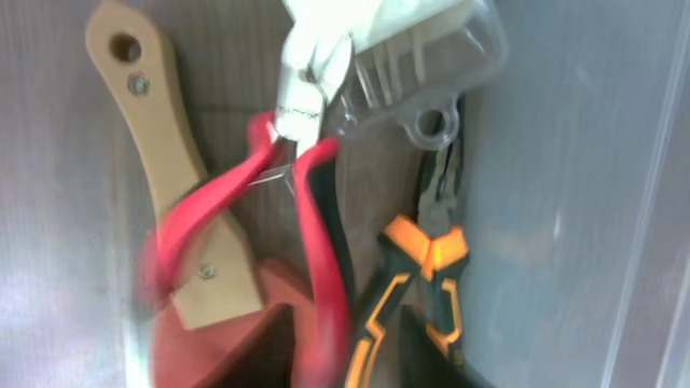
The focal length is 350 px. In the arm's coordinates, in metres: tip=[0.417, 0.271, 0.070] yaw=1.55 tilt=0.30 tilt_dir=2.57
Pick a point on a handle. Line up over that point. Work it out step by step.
Handle: at (130, 50)
Spot straight below the gripper: (316, 236)
Error right in the image: about -0.074 m
Error up in the image: about 0.082 m
Image right, in the arm's axes = (cos(yaw), sin(yaw)) = (cos(1.55), sin(1.55)) = (0.021, 1.000)
Image up, in the arm's axes = (-sin(yaw), cos(yaw)) = (-1.000, 0.021)
Move = error right * image right + error up * image up = -0.074 * (0.021, 1.000) + 0.082 * (-1.000, 0.021) = (-0.084, -0.072) m
Goal = tip + move = (0.417, 0.271) + (-0.084, -0.072) = (0.333, 0.199) m
Distance to move = sqrt((-0.084)^2 + (-0.072)^2) = 0.111 m
Lined up already (within 0.02 m)? 0.111 >= 0.02, so no
